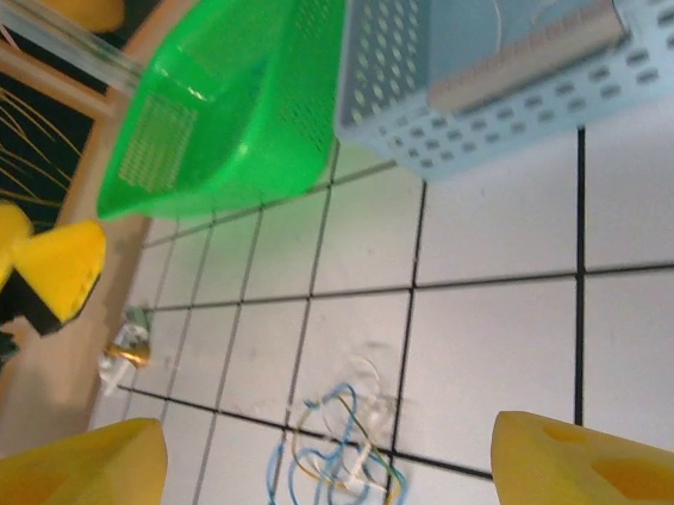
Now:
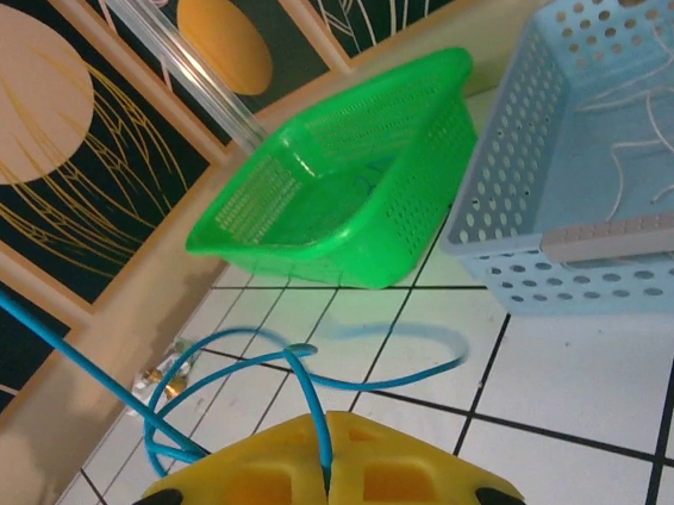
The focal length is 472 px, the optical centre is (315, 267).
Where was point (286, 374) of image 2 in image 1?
[238, 307]
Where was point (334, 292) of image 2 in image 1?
[259, 212]
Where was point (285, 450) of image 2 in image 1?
on the gripper
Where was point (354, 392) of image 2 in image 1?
[304, 303]
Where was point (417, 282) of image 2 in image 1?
[334, 178]
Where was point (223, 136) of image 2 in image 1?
[97, 84]
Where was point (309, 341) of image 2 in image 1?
[249, 269]
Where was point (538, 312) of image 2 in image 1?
[451, 171]
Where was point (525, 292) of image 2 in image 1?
[432, 154]
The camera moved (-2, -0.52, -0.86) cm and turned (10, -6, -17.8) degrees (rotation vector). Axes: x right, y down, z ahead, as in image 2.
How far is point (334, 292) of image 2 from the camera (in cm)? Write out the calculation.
In image 1: (259, 212)
Lens distortion: small
Corrected for the turn = (259, 212) rotated by (-10, 6, 17.8) degrees = (315, 287)
Shift in x = 315 - 334 = -19 px
Pixels from centre = 315 - 315 = 0 px
Depth = (focal length · move right - pixels from centre · move ahead) / shift = (472 · (-2) - 0 · (-0.86)) / (-19) = (-944 - 0) / (-19) = -944 / (-19) = 49.7 cm
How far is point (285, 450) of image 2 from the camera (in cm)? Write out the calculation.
In image 1: it moves with the camera, so can't triangulate
Depth by eye ≈ 7.5 cm
